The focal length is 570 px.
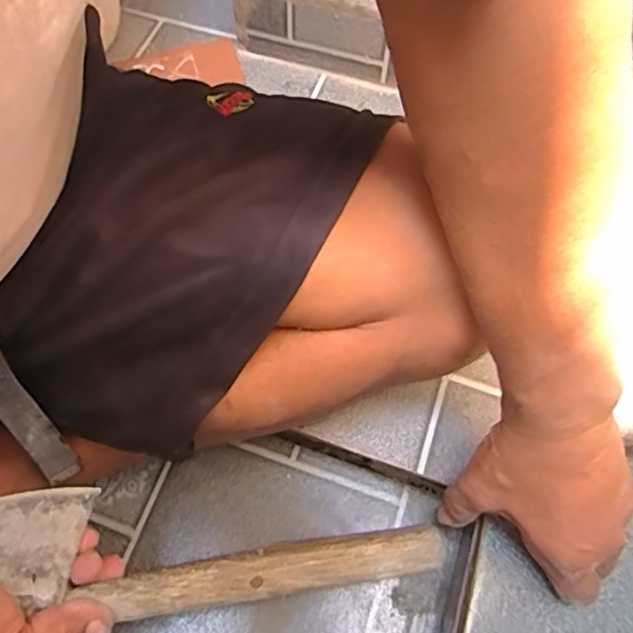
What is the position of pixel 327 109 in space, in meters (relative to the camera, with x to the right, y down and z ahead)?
(0.006, -0.133, 0.365)

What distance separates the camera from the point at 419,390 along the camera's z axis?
449 mm

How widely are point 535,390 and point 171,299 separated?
19.9 cm

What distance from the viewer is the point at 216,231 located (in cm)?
30.9

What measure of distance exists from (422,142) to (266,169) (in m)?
0.10

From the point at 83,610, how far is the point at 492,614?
264mm

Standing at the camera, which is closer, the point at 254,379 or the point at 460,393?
the point at 254,379

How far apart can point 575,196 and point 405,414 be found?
240mm

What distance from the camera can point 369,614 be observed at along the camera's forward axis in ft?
1.45

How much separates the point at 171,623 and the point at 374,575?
0.533ft

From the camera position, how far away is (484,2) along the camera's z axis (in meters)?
0.21

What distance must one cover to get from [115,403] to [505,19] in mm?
277

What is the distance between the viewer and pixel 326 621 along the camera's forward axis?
440 millimetres

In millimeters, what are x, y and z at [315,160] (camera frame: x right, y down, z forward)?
(-1, -89, 325)

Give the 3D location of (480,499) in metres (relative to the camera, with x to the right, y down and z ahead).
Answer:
(0.102, 0.115, 0.365)

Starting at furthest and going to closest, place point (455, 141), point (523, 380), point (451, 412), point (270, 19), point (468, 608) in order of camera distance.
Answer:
point (270, 19)
point (451, 412)
point (468, 608)
point (523, 380)
point (455, 141)

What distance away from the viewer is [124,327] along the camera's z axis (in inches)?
12.27

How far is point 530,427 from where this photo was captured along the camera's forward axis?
322 millimetres

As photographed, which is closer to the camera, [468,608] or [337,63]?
[468,608]

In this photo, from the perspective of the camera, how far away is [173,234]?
0.31m

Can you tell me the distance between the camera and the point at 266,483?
48.5 centimetres

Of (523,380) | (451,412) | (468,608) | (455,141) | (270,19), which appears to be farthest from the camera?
(270,19)
